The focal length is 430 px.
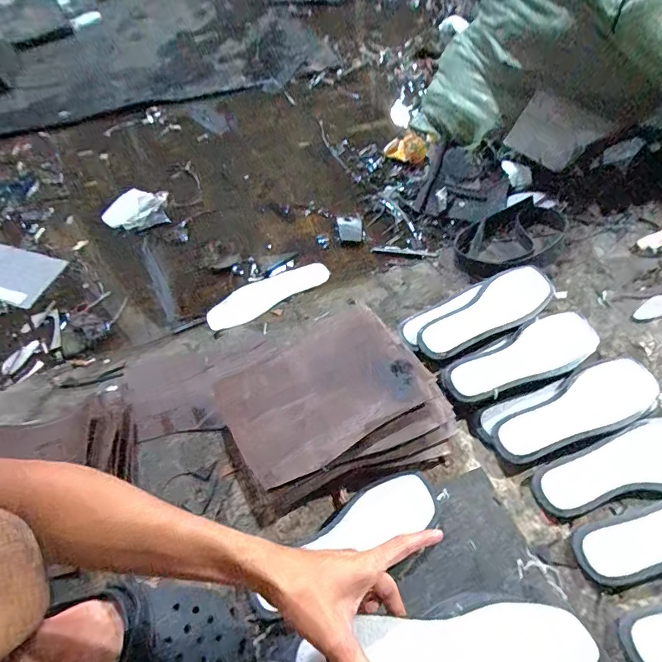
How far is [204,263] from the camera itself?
0.912 metres

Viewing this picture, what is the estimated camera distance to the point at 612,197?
861 millimetres

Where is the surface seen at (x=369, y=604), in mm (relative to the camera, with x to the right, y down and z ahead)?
(36, 254, 404)

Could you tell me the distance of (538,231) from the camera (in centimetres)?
80.9

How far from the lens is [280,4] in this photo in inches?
57.72

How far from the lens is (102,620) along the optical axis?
457 mm

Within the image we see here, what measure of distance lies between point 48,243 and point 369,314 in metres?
0.822

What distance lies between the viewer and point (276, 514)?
1.861 ft

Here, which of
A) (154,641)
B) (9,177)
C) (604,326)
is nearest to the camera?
(154,641)

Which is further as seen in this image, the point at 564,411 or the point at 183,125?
the point at 183,125

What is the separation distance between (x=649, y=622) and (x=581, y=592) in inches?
2.53

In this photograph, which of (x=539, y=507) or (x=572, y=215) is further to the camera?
(x=572, y=215)

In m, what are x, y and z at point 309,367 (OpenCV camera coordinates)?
(-0.030, 0.049, 0.597)

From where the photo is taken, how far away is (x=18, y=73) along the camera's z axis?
1.463 metres

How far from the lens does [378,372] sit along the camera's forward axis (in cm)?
59.4

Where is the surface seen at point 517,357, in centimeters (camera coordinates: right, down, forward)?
(26.9, 3.8, 62.8)

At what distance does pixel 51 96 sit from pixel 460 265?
161.7 centimetres

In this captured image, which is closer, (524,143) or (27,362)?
(27,362)

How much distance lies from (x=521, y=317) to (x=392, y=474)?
12.23 inches

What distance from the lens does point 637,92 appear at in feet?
2.673

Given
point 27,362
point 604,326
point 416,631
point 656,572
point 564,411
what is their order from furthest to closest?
point 27,362 → point 604,326 → point 564,411 → point 656,572 → point 416,631

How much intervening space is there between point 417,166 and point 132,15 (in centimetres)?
138.0

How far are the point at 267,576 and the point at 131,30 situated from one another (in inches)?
78.93
